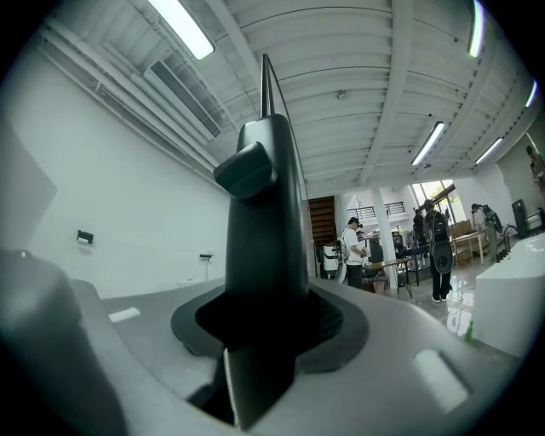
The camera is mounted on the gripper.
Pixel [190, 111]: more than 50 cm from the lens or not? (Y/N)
Y
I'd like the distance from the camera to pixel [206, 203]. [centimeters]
Its depth is about 211.8 cm.
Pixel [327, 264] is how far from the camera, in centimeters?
Around 327.5 cm.
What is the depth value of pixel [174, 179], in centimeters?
157.4 cm.
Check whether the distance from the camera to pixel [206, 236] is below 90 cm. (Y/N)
N
